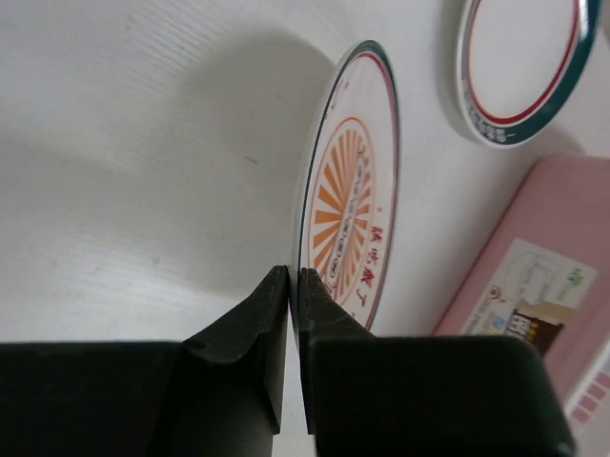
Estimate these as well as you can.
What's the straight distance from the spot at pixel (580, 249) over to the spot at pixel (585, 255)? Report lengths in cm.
0.7 cm
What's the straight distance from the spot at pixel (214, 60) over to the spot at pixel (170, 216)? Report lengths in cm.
9.5 cm
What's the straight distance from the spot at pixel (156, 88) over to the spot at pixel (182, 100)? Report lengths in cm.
1.4 cm
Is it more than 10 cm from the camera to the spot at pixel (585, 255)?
yes
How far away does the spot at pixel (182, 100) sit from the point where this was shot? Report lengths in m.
0.207 m
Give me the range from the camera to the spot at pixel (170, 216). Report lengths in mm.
228 mm
